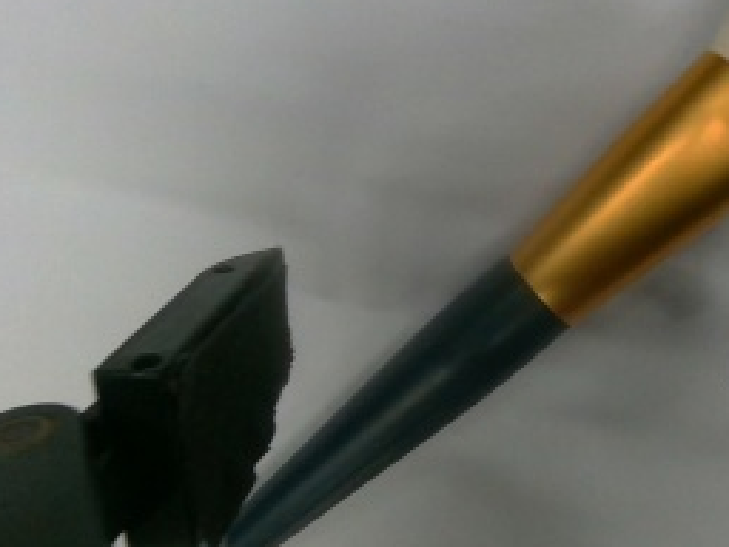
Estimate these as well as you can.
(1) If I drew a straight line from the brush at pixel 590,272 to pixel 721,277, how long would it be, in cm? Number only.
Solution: 2.8
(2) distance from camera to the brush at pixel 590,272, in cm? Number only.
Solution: 9.5
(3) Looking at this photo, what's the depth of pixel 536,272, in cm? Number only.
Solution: 9.6
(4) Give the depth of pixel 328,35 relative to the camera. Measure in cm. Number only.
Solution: 10.8
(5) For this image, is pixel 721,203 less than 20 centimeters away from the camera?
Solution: Yes
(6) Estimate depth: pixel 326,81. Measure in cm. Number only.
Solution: 11.0
